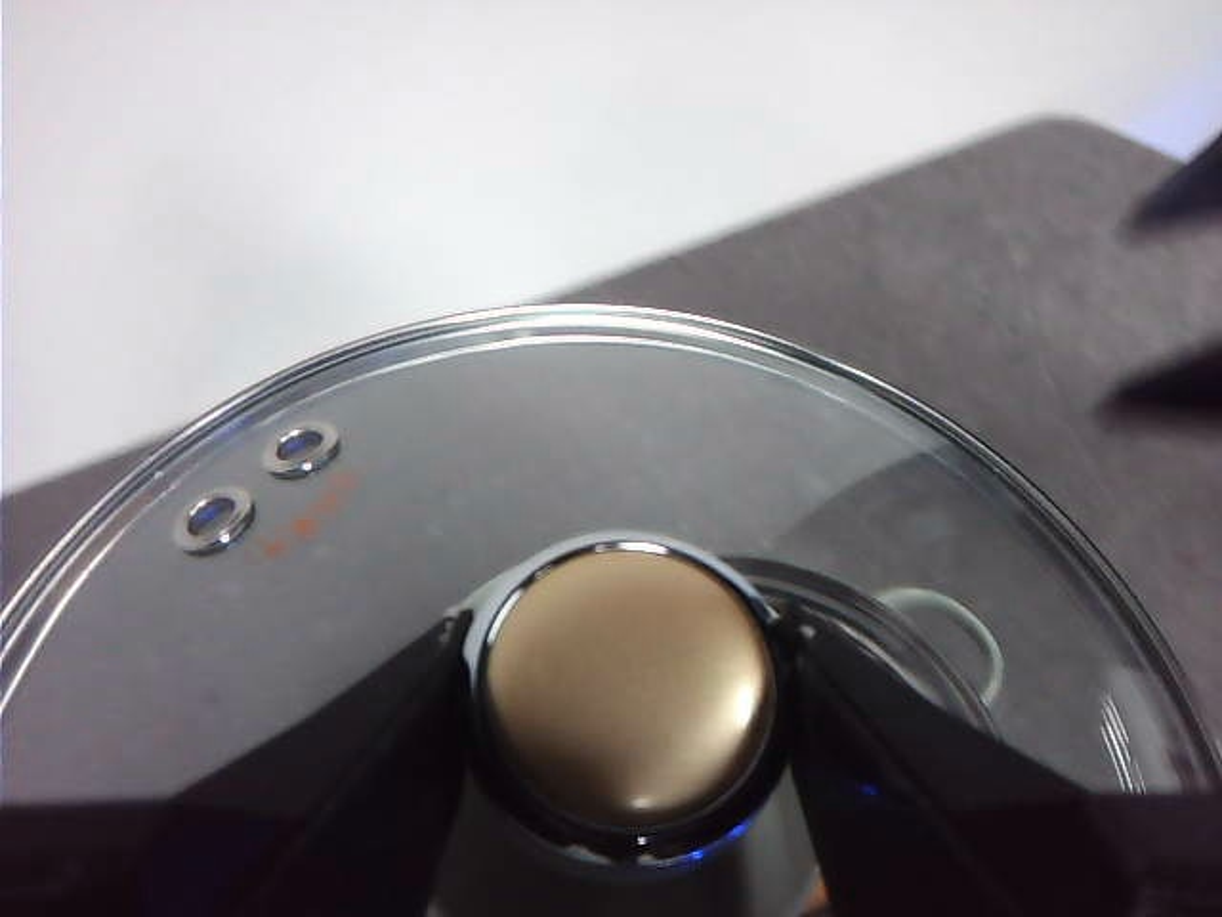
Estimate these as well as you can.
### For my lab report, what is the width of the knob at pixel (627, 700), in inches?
It's about 1.6 inches across.

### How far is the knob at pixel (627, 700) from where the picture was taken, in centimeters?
Roughly 11.0 centimeters from the viewpoint.

